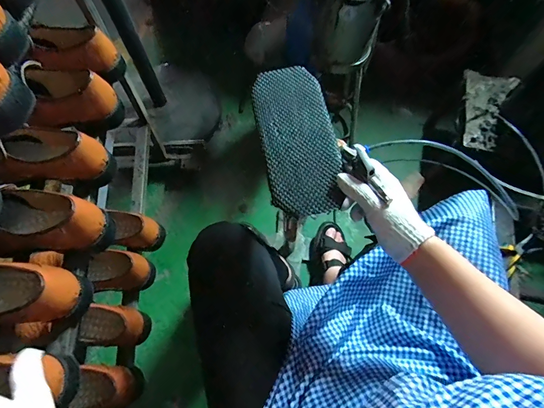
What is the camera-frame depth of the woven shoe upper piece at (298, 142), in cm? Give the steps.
Edges: (282, 68), (312, 215)
True size across the view ≈ 20.9 cm
Apparent size = sqrt((312 - 282)^2 + (215 - 68)^2) = 150 px
Focal length ≈ 330 px
Depth = focal length * true size / apparent size = 330 * 20.9 / 150 = 46.0 cm
